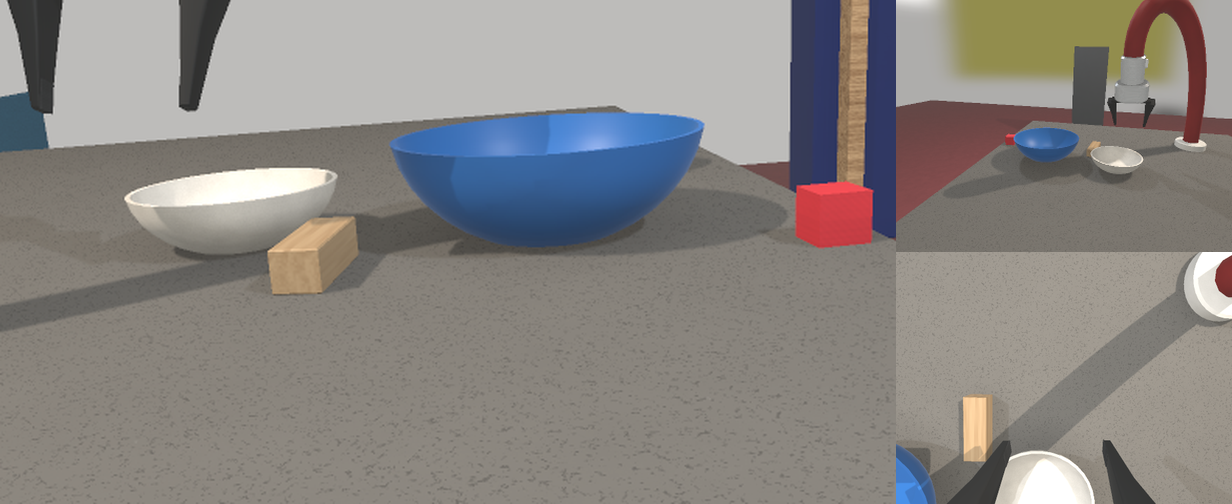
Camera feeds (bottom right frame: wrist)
Query: What's the depth to pixel [967, 362]? Tell me briefly.
Result: Pixel [967, 362] is at a depth of 0.241 metres.
Query: Say whether the bowl at [1044, 480] is located less than 0.5 metres from the camera that shot this.
Result: yep
Query: How far off is pixel [1096, 265] from whoever took this picture? Tell me briefly.
Result: Pixel [1096, 265] is at a depth of 0.235 metres.
Query: Checking: how far is the bowl at [1044, 480] from the block at [977, 427]? Tell me briefly.
Result: The real-world distance between the bowl at [1044, 480] and the block at [977, 427] is approximately 0.106 metres.
Query: How far does pixel [1163, 428] lie from the point of view of this shot? Tell me briefly.
Result: The camera sees pixel [1163, 428] at a depth of 0.255 metres.
Query: Give me the depth of the block at [977, 427]. Tell me briefly.
Result: The z-distance from the camera to the block at [977, 427] is 0.225 metres.
